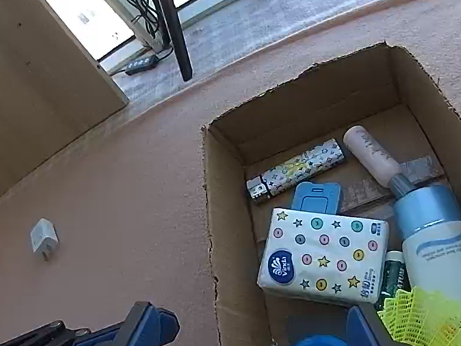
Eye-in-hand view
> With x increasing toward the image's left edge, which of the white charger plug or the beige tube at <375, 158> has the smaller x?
the beige tube
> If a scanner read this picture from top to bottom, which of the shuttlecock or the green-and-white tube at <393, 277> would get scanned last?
the shuttlecock
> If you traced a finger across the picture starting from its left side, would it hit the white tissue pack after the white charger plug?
yes
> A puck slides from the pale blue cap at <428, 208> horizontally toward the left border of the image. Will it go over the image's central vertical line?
yes
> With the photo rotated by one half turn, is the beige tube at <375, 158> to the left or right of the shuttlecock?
right
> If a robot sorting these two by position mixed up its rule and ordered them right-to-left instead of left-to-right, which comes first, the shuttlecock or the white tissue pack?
the shuttlecock
